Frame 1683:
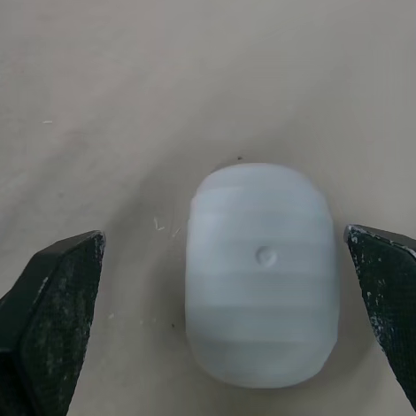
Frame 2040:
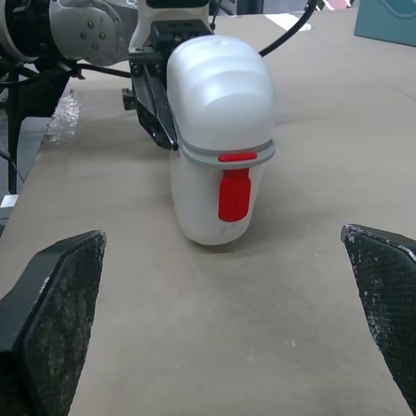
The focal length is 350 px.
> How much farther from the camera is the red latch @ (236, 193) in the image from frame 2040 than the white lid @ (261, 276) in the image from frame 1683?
0.075 m.
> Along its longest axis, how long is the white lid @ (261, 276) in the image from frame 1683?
0.059 m.
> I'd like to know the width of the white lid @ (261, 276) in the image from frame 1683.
0.040 m.
